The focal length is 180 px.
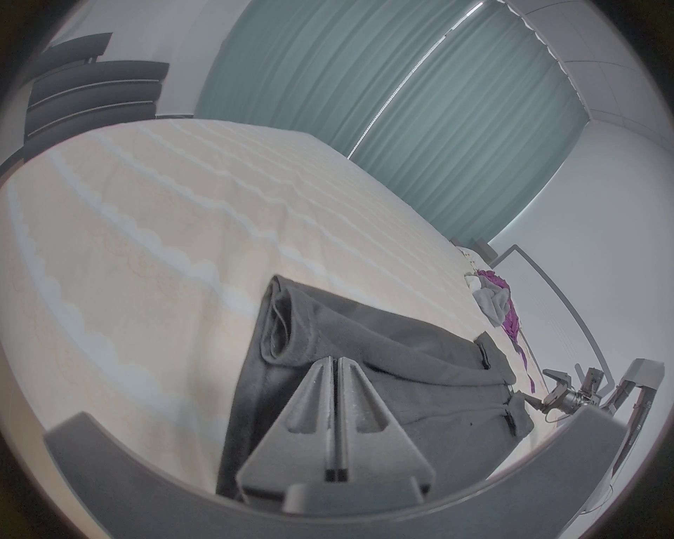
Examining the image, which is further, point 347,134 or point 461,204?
point 461,204

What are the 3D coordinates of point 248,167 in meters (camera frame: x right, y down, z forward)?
(-0.143, -0.166, 0.256)

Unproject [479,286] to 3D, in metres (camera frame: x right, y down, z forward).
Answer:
(0.584, 0.066, 0.623)

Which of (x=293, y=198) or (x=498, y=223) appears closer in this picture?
(x=293, y=198)

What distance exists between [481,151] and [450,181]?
43.5 centimetres

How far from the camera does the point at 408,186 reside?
1.45 m

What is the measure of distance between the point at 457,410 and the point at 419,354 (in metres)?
0.09

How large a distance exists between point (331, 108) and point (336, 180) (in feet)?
4.06

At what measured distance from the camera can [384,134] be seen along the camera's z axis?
4.070ft

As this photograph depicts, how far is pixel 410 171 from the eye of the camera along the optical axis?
1383 millimetres

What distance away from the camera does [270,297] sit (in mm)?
130

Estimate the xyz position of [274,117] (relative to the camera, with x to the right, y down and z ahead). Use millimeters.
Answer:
(-533, -1316, 1241)

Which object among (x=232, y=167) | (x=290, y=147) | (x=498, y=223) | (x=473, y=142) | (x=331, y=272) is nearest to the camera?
(x=331, y=272)

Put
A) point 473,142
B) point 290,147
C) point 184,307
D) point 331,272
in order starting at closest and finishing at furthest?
point 184,307 → point 331,272 → point 290,147 → point 473,142

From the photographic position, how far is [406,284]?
296 millimetres

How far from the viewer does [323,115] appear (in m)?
1.20

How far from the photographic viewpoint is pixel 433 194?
57.57 inches

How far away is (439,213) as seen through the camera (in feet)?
5.09

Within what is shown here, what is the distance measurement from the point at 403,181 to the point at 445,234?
69.2 cm

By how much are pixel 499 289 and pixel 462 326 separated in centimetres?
44.2

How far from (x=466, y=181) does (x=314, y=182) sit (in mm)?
1716

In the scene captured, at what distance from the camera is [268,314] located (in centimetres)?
11.9
